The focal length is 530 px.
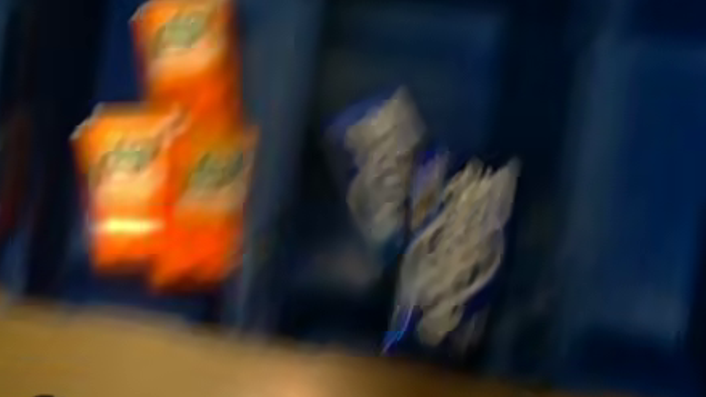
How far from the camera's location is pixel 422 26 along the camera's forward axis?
0.814 ft

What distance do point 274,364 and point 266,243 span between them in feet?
0.246

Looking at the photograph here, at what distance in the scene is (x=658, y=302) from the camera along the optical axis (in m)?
0.247

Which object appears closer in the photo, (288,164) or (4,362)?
(288,164)

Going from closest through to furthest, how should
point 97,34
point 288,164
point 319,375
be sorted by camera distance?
point 288,164
point 97,34
point 319,375

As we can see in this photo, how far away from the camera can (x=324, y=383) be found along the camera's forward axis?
0.773 feet

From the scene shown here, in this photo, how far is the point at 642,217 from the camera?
0.251 meters

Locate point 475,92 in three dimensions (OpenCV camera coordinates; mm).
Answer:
(53, -47, 248)

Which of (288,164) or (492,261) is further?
(492,261)

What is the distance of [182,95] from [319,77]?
2.43 inches

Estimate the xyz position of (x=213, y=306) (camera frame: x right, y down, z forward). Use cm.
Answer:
(-5.7, 4.4, 20.6)

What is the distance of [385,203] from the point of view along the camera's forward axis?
0.238 metres

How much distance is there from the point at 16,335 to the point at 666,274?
11.66 inches

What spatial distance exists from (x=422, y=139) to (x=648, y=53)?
110mm

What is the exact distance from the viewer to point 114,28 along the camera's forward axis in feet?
0.747

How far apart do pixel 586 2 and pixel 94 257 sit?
0.210 m

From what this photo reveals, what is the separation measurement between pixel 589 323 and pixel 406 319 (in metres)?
0.084

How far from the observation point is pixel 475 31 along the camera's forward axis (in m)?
0.250

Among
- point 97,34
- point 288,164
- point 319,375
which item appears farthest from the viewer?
point 319,375

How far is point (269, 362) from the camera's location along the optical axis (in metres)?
0.234

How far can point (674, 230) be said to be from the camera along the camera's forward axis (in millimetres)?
251

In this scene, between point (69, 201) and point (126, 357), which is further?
point (126, 357)

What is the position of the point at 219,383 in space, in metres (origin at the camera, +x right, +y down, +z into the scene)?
(-0.061, 0.085, 0.231)
